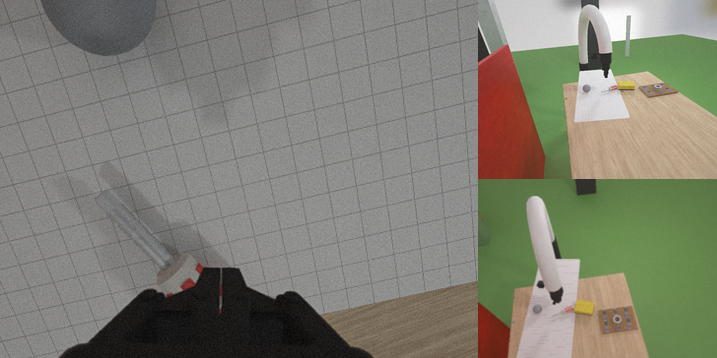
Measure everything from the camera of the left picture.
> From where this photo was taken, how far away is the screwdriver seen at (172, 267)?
0.171 m
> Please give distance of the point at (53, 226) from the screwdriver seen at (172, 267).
0.075 m
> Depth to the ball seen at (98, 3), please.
0.126 m
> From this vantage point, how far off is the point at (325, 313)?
0.203 m
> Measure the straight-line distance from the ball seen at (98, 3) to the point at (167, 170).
0.084 m
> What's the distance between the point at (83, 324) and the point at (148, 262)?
0.059 m
